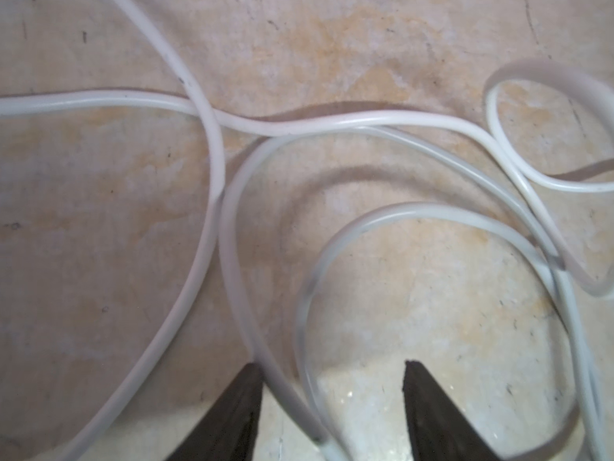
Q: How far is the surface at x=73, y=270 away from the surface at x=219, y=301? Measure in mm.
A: About 64 millimeters, straight-line.
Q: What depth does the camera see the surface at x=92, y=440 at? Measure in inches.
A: Looks like 4.7 inches.
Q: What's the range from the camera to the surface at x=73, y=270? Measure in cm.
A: About 13.0 centimeters from the camera.
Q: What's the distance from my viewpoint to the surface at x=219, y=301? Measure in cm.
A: Around 13.6 centimeters.
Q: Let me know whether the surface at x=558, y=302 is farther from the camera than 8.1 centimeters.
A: Yep
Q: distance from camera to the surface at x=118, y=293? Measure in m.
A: Depth: 0.131 meters.
